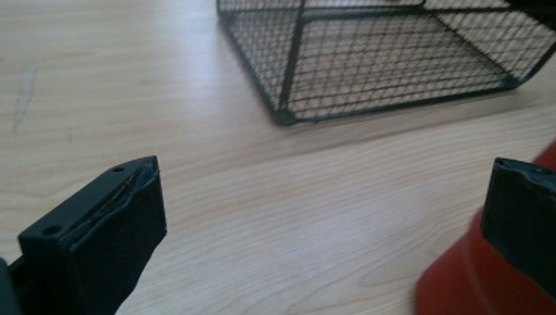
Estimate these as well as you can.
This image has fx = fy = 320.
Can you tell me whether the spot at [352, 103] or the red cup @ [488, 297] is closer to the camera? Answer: That would be the red cup @ [488, 297].
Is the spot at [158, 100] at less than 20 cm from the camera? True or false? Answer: false
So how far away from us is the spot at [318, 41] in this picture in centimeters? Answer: The depth is 38.7 cm.
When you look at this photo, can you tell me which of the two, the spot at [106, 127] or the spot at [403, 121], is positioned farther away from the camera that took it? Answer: That's the spot at [403, 121].
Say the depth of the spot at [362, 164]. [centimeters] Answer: Maybe 26.7 cm.
